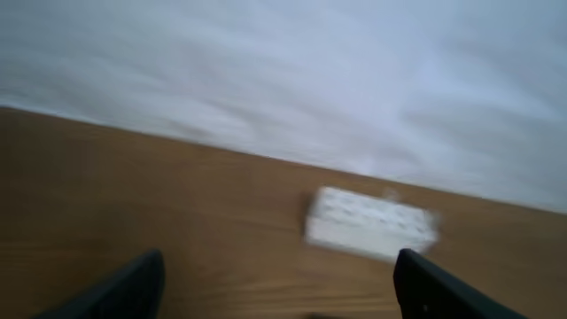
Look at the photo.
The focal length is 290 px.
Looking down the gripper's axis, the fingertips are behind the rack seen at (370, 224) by 11 in.
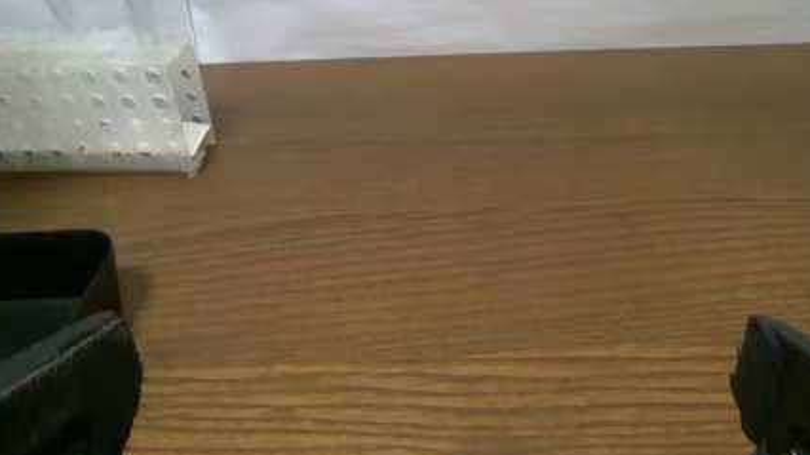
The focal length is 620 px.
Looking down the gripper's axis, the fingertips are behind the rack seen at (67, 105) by 12 in.
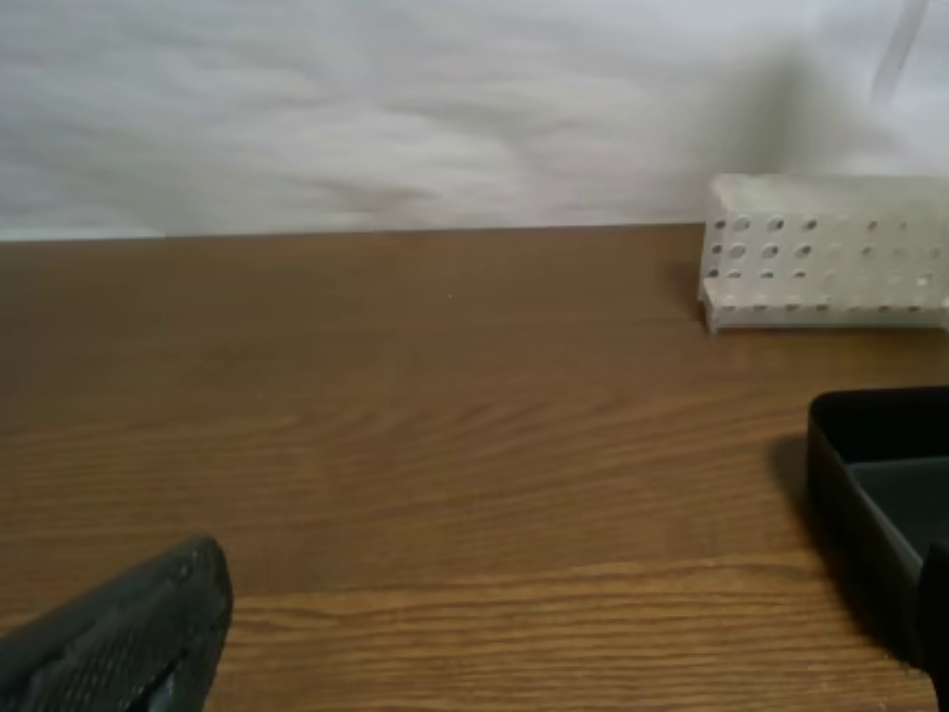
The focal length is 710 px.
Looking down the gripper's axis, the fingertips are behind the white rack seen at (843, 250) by 15 in.
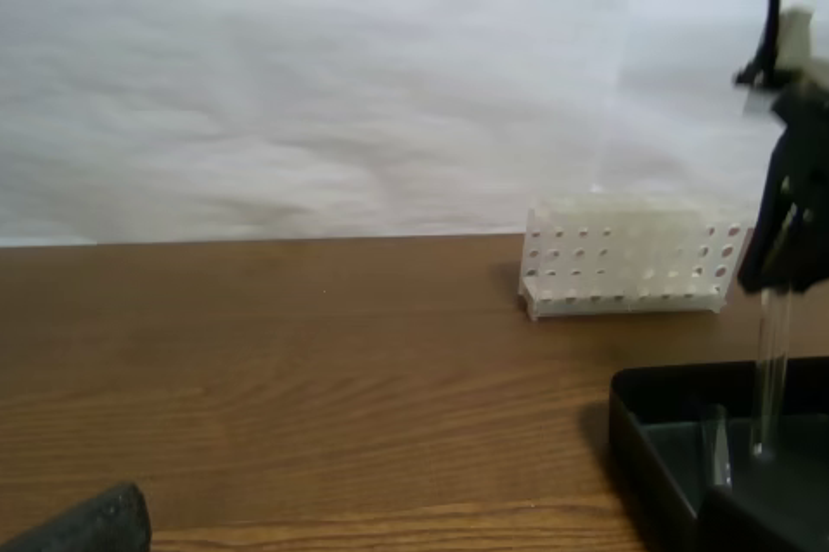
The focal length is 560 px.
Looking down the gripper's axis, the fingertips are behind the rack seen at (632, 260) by 14 in.
